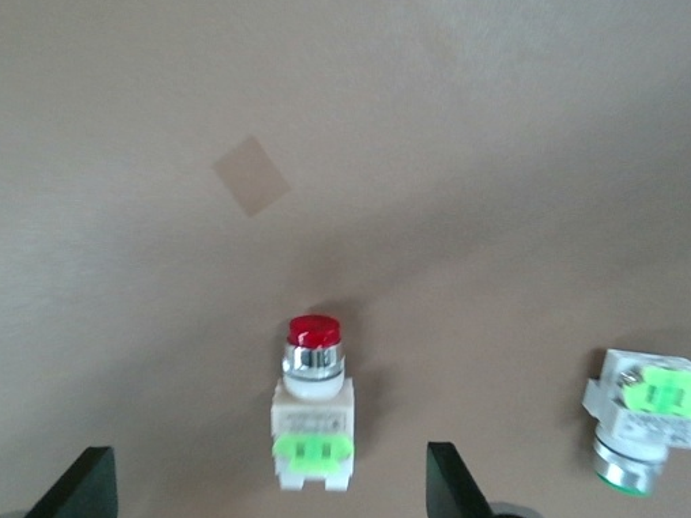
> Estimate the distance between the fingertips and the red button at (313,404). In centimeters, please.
about 7.4 cm
